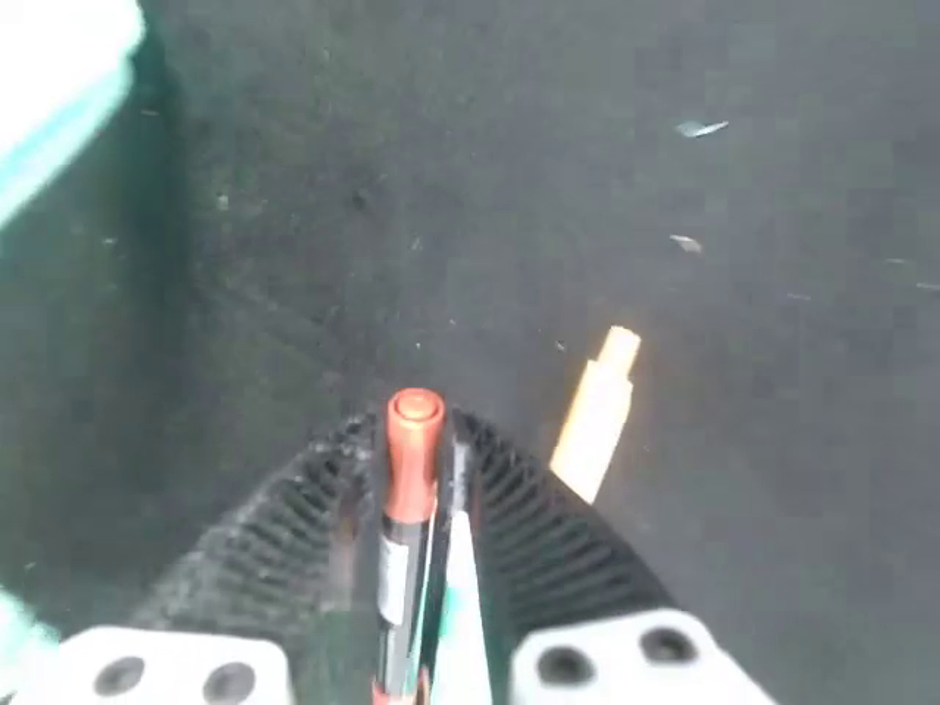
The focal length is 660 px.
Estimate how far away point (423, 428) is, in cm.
12.5
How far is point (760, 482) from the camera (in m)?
0.19
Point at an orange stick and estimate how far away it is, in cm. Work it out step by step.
Pixel: (595, 413)
Edges: (572, 402), (626, 422)
Apparent span = √((626 - 572)² + (422 - 402)²) = 58 px
True span ≈ 1.6 cm
Distance = focal length · true span / apparent span = 660 · 1.6 / 58 = 18.2 cm
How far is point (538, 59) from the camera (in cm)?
15.2
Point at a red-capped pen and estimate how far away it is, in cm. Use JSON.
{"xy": [410, 485], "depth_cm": 12.8}
